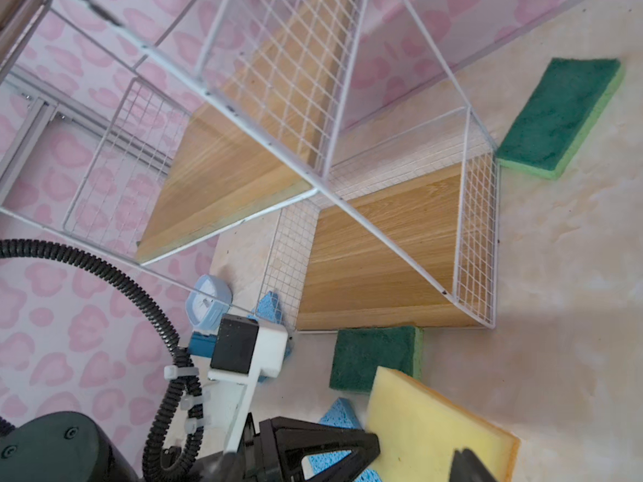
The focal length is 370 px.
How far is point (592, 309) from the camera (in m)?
0.31
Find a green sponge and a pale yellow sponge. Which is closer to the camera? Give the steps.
Green sponge: at (574, 89), depth ≈ 37.0 cm
Pale yellow sponge: at (421, 427), depth ≈ 24.4 cm
Compare the depths: 24.4 < 37.0
Closer: pale yellow sponge
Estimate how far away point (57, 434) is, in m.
0.19
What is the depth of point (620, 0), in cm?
39.6
